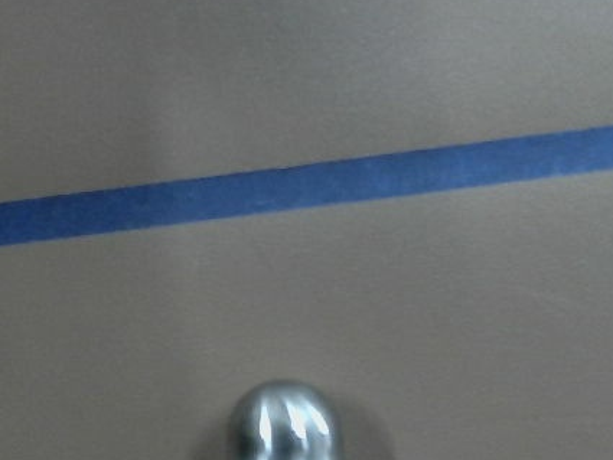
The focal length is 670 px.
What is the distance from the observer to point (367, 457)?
0.493ft

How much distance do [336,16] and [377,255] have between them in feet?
0.178

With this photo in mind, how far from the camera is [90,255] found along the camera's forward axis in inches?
5.86

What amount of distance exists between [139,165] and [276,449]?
0.228ft

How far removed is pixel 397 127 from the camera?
0.152 meters

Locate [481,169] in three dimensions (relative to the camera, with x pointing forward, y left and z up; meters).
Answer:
(0.152, -0.039, 0.013)

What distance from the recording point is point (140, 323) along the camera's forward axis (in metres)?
0.149

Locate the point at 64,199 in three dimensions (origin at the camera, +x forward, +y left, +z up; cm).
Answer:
(14.9, 5.5, 0.7)

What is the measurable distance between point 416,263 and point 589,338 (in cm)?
4.2

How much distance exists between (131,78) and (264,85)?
1.18 inches

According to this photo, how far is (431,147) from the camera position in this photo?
152 mm

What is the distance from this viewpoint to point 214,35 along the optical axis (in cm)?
15.1

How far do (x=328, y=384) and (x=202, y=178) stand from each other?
0.054 m

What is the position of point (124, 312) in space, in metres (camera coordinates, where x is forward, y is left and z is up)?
(0.149, 0.041, -0.019)

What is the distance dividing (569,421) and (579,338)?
1.9 cm

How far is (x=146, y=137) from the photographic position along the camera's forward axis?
15.0 cm

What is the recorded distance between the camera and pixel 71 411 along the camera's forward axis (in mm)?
148

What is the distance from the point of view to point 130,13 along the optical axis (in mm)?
150
